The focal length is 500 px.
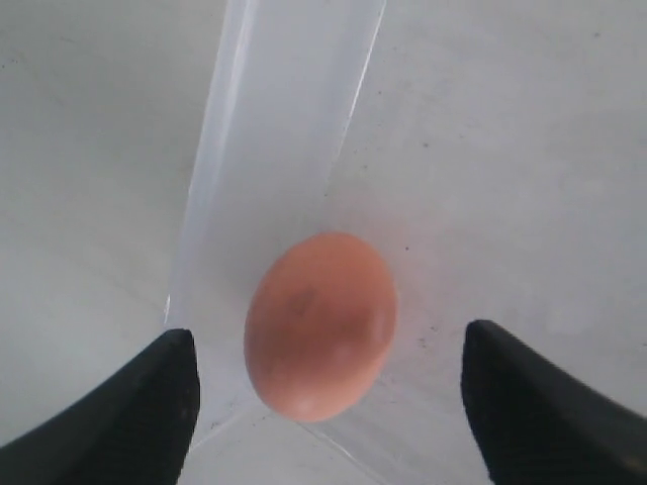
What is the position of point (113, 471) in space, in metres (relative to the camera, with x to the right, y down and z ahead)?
(-0.032, 0.038, 0.077)

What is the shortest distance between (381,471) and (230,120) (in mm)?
138

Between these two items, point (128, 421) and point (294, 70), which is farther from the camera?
point (294, 70)

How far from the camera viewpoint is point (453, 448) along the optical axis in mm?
163

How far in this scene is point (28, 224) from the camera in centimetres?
26.0

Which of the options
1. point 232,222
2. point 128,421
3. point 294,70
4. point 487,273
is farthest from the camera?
point 232,222

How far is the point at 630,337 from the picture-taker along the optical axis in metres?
0.133

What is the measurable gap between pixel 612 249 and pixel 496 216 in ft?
0.097

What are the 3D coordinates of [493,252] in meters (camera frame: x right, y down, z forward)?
(0.050, 0.008, 0.146)

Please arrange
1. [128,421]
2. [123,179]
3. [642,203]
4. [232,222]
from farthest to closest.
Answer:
[123,179], [232,222], [642,203], [128,421]

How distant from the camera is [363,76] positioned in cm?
15.7

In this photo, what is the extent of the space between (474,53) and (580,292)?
0.236 ft

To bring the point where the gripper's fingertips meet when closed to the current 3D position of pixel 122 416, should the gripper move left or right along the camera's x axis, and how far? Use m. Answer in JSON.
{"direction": "left", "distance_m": 0.034}

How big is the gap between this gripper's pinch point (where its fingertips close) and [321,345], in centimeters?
1.0

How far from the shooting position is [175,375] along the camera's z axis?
0.104 metres

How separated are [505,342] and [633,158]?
0.201 ft

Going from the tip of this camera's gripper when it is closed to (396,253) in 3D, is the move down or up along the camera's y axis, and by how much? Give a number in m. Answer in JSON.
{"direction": "up", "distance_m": 0.024}

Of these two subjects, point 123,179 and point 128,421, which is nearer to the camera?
point 128,421

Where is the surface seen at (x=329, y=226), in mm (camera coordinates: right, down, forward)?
(3, 1, 172)

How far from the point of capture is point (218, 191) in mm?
193

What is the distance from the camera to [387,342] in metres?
0.137

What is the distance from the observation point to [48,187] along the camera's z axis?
24.7 cm

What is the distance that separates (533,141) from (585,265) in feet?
0.118

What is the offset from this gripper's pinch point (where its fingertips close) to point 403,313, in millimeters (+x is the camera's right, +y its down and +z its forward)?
(25, -4, 43)

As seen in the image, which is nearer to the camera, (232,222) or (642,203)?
(642,203)

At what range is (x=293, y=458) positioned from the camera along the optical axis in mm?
197

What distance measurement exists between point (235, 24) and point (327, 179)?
65mm
